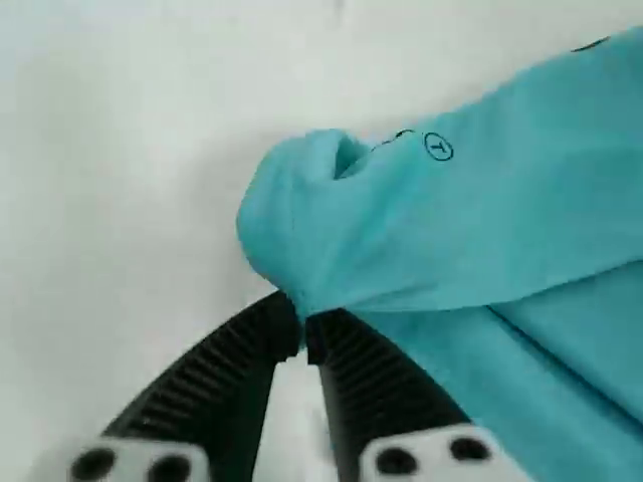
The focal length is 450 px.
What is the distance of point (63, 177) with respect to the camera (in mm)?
193

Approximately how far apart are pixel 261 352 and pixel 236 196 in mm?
89

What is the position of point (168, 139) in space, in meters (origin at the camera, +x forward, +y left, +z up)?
(0.185, 0.062, 0.042)

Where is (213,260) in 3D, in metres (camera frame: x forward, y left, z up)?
(0.183, 0.044, -0.007)

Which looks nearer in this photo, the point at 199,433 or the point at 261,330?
the point at 199,433

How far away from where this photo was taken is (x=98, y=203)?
7.53 inches

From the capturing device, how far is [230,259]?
18.2cm

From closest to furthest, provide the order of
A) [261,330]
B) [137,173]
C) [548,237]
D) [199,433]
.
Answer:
1. [199,433]
2. [261,330]
3. [548,237]
4. [137,173]

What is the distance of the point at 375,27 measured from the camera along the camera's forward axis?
0.556 ft

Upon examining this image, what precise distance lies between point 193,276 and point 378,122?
95 mm

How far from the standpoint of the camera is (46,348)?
0.198 metres

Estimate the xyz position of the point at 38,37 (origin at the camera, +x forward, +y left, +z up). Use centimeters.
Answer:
(19.1, 11.9, 8.6)

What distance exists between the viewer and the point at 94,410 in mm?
196

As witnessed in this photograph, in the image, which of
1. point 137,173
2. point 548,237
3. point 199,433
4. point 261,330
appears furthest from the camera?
point 137,173

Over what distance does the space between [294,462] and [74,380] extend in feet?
0.331

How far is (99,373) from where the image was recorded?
19.4 centimetres

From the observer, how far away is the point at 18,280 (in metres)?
0.200

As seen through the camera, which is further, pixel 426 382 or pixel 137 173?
pixel 137 173

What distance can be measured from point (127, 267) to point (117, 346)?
3.4cm

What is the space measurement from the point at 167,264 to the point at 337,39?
0.365 feet

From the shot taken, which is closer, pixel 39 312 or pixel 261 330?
pixel 261 330

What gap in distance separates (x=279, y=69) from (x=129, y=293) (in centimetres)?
11.0

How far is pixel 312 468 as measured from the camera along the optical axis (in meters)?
0.188
